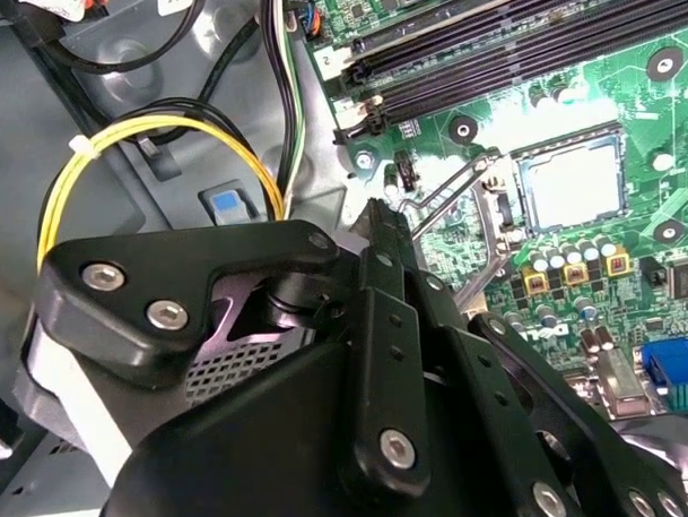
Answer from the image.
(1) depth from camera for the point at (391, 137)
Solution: Depth: 0.192 m.
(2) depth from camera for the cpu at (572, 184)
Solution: Depth: 0.186 m.
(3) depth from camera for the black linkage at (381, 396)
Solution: Depth: 0.071 m.
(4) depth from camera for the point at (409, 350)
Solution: Depth: 0.087 m.
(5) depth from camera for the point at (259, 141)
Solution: Depth: 0.211 m.
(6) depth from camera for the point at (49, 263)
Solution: Depth: 0.071 m.
